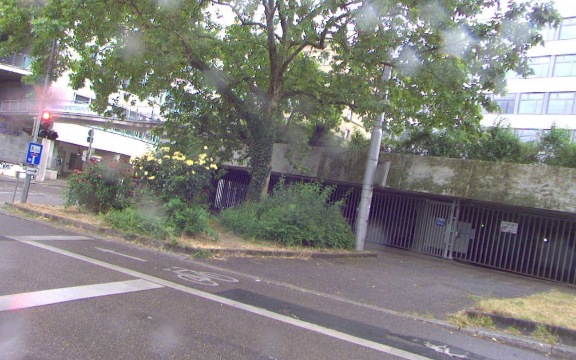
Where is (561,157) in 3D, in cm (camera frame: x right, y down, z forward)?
(1014, -77, 1709)

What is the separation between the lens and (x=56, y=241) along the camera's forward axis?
8.85 m

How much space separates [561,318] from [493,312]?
4.25 feet

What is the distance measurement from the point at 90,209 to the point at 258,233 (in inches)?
209

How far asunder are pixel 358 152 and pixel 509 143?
6.26 meters

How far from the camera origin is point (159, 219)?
1063 cm

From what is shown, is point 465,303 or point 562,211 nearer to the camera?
point 465,303

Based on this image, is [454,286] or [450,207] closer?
[454,286]

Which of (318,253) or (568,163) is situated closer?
(318,253)

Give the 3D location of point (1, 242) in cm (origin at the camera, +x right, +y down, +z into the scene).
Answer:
(-532, 111, 778)

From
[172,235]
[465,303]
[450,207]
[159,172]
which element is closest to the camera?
[465,303]

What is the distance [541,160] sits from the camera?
1753 centimetres

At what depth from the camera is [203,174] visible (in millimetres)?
11129

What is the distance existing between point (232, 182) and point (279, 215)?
1508 cm

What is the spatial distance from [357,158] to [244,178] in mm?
8871

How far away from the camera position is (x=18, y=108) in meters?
34.2

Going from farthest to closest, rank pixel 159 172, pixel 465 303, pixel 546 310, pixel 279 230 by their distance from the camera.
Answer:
pixel 279 230
pixel 159 172
pixel 465 303
pixel 546 310

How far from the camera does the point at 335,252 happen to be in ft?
44.7

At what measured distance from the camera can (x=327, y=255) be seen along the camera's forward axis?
13.0m

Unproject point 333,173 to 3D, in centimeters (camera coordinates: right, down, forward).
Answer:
(219, -28, 2161)

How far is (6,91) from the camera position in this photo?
4183 cm

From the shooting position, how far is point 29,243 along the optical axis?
27.0ft

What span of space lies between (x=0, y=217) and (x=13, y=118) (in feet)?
98.5
